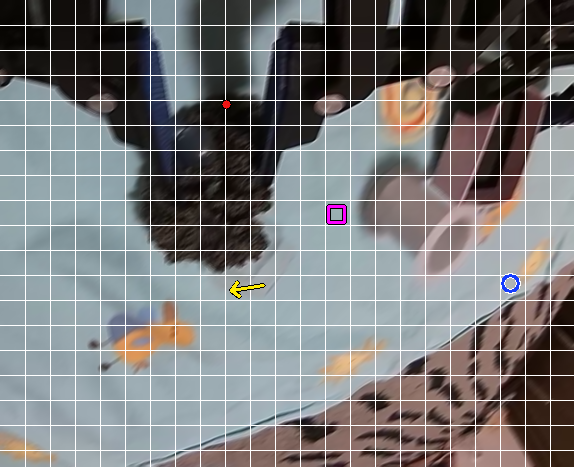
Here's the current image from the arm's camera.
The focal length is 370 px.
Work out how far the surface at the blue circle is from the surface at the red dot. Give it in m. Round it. 0.40 m
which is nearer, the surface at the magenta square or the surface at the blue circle the surface at the magenta square
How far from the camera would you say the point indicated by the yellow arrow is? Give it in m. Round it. 0.18 m
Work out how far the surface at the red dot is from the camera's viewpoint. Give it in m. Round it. 0.12 m
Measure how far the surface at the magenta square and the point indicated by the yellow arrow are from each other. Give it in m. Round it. 0.07 m
